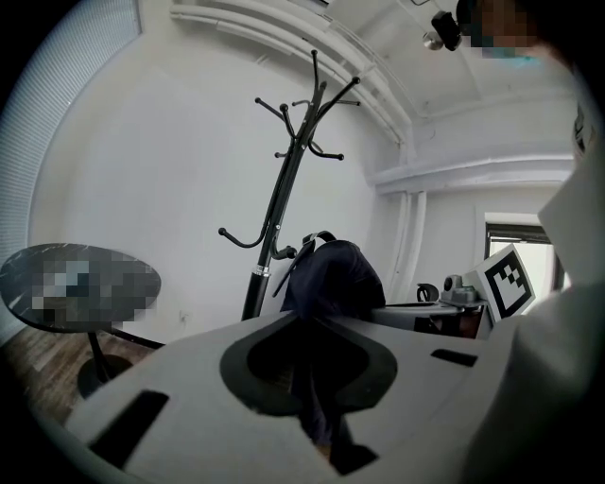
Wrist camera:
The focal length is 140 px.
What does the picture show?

A fisheye view of a white-walled room with a black coat rack, a round dark table, a dark navy fabric item and a person partly in view at the right.

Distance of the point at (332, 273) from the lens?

I'd say 12.0 centimeters.

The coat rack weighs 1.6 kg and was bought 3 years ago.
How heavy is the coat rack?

1.6 kg

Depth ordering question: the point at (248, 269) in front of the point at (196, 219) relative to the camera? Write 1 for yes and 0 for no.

0

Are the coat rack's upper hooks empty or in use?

The upper hooks are empty.

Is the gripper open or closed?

It can't be told, as no gripper jaws are clearly visible.

